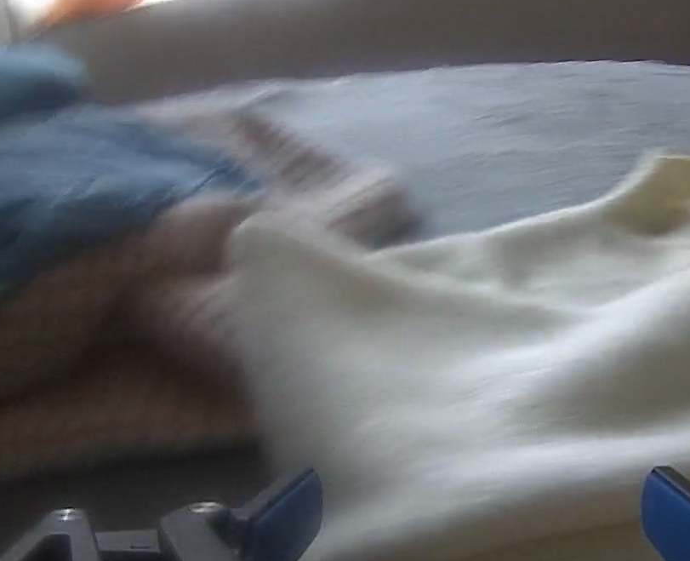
Between the surface at [59, 403] and the bed at [561, 112], the one lying at greater depth is the bed at [561, 112].
The range from the camera to the surface at [329, 65] is 1.451 metres.
Comparing how far the surface at [6, 387] and the surface at [294, 118] are from the camera, the nearer is the surface at [6, 387].
The surface at [128, 33] is at a depth of 1.411 metres.
The distance between the lens and the surface at [137, 440] is 0.239 metres.
The surface at [122, 54] is at a depth of 1.428 metres.
The straight-line distance between the bed at [561, 112] and the surface at [128, 33] is 1.205 metres.
The distance separating the surface at [137, 440] and the surface at [294, 118] is roughly 0.414 metres.
